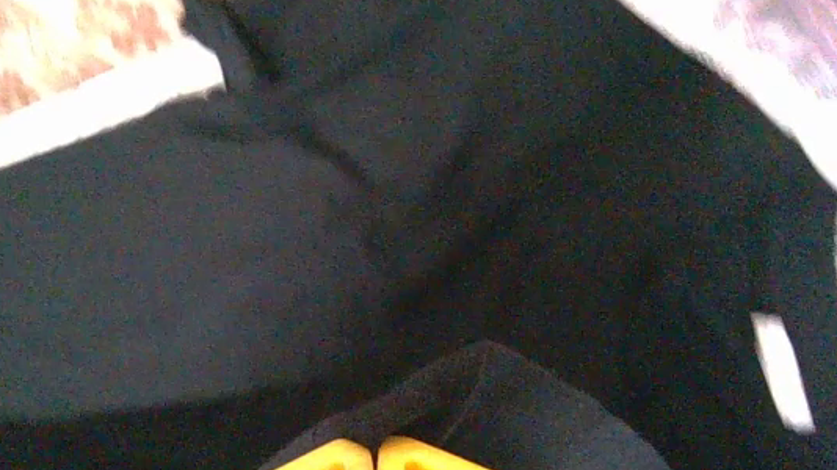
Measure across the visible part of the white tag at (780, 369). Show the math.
Actual size ≈ 4.5 cm
Opposite edges: (765, 315), (798, 431)
Size in the image = √((798 − 765)² + (431 − 315)²) = 121 px
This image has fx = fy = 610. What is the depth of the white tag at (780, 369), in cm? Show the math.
Depth = focal length × actual size / size in the image = 610 × 4.5 / 121 = 22.7 cm
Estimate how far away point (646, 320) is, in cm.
26.1
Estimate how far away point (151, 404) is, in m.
0.364
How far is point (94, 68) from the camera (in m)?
0.477
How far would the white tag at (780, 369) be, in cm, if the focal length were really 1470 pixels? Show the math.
Depth = focal length × actual size / size in the image = 1470 × 4.5 / 121 = 54.7 cm
